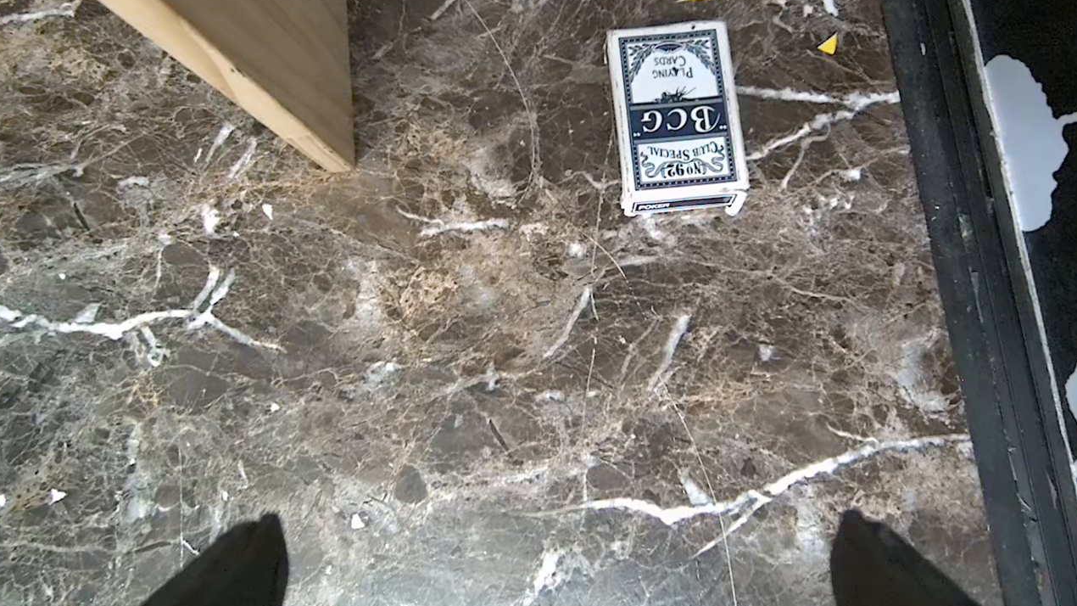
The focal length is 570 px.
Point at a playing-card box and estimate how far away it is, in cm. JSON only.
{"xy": [681, 146], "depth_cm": 30.2}
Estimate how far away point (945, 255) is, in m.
0.320
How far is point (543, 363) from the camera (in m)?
0.299
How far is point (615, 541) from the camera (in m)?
0.285
